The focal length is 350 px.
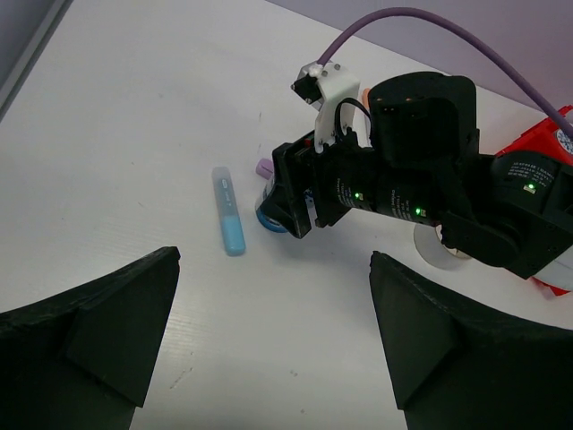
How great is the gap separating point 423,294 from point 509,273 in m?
0.580

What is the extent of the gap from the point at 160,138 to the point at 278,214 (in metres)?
0.195

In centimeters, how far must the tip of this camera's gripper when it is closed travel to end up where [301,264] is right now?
31.1

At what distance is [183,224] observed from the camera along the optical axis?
0.426m

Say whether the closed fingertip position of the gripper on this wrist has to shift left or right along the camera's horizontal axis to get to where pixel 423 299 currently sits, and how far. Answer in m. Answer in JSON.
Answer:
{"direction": "right", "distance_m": 0.042}

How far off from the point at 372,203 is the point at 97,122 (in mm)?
358

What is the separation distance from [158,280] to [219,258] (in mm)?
300

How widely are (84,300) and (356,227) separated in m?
0.445

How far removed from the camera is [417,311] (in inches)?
3.73

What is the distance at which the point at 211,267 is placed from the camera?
41.7cm

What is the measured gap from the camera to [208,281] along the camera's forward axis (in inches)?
16.12

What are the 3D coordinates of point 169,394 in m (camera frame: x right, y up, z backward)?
(-0.118, -0.179, -0.354)

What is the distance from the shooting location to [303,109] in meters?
0.560

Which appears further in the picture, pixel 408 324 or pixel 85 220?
pixel 85 220

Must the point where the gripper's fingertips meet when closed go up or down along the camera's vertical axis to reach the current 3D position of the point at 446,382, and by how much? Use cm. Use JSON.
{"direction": "down", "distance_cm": 2.0}

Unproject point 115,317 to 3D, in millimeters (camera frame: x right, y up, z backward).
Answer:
(-47, -27, -95)

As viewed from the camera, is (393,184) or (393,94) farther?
(393,184)

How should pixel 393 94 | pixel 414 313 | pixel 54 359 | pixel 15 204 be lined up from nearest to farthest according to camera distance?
pixel 54 359 → pixel 414 313 → pixel 393 94 → pixel 15 204

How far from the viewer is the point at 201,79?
20.44 inches

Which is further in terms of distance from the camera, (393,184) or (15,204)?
(15,204)

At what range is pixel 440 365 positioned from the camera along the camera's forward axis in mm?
81

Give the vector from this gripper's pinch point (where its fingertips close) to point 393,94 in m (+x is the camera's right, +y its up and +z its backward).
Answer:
(0.080, 0.102, -0.093)

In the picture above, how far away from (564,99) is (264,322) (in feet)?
2.698

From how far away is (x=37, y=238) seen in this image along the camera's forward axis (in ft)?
1.209

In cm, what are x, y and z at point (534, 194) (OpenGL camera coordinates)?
(16.5, 1.6, -23.2)

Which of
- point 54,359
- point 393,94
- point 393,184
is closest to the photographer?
point 54,359

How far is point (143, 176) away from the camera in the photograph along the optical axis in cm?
43.4
